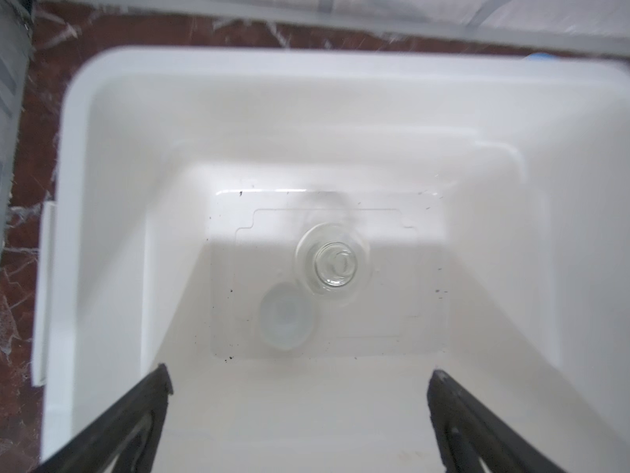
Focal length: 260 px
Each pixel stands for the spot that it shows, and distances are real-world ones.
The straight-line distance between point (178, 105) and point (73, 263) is 3.8 inches.
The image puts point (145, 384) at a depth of 3.2 inches.
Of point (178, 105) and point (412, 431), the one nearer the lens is point (178, 105).
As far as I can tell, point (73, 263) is 4.7 inches from the camera.
